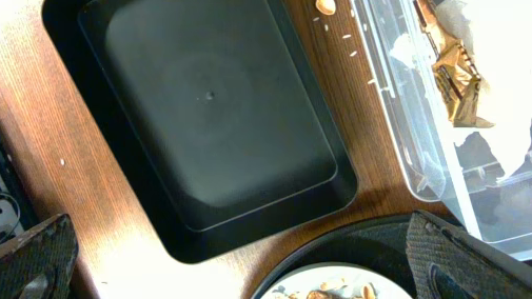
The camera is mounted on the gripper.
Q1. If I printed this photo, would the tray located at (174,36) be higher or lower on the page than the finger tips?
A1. The tray located at (174,36) is higher in the photo.

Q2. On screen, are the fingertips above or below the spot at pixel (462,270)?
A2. In the camera image, the fingertips are above the spot at pixel (462,270).

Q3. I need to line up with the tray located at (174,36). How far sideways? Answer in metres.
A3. From here, 0.064 metres to the left.

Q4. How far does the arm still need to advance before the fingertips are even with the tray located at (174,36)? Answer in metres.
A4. Around 0.243 metres to go.

